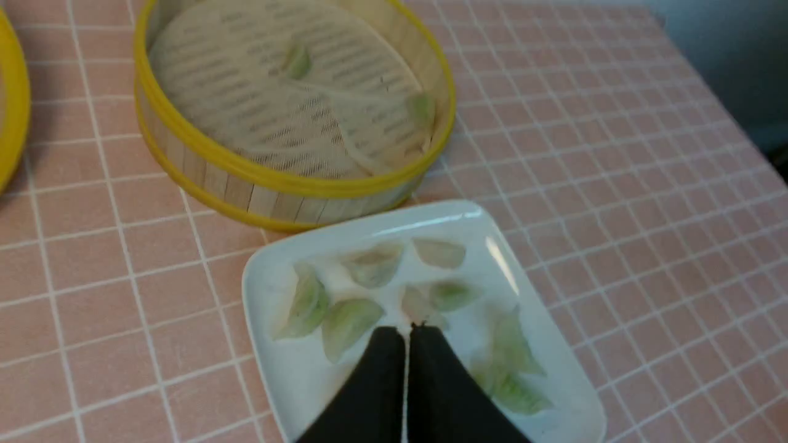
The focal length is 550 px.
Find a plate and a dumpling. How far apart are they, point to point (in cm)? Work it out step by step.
Plate: pixel (265, 288), depth ≈ 39.2 cm
Dumpling: pixel (348, 319), depth ≈ 40.5 cm
Offset across the image ≈ 6.2 cm
Depth offset = 40.5 − 39.2 = 1.3 cm
Distance = √(offset across the image² + depth offset²) = √(6.2² + 1.3²) = 6.3 cm
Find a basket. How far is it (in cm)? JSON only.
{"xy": [283, 184], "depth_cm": 39.0}
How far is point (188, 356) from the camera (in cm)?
37.0
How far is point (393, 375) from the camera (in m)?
0.092
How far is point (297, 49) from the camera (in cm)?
50.6
